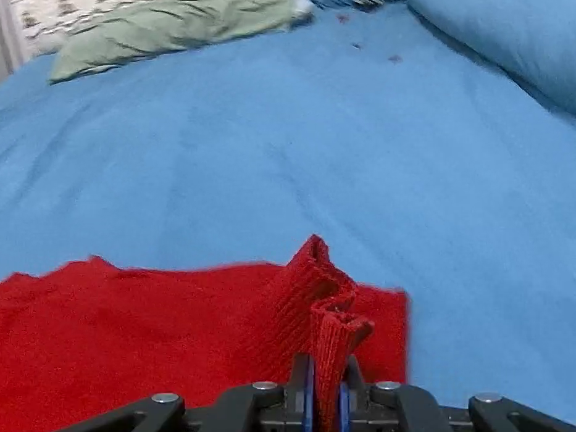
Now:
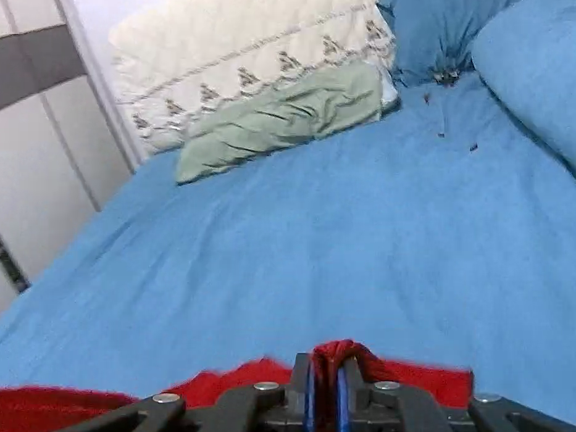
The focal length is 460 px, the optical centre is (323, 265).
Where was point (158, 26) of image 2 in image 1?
out of view
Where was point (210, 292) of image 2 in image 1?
[51, 183]
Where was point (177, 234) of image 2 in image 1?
[34, 127]
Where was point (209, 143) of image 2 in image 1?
[93, 39]
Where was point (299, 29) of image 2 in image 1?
out of view
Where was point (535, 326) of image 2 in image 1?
[499, 240]
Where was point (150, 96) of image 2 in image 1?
out of view
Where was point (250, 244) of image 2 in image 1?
[111, 133]
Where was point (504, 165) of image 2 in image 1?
[437, 74]
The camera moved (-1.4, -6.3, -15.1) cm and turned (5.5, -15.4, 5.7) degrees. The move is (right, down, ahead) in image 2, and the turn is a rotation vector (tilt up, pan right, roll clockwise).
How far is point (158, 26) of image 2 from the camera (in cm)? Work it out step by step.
Match in image 1: out of view, so can't triangulate
Depth ≈ 142.8 cm
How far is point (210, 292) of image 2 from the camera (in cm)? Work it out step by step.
Match in image 1: (51, 183)
Lens distortion: too large to triangulate
Depth ≈ 67.2 cm
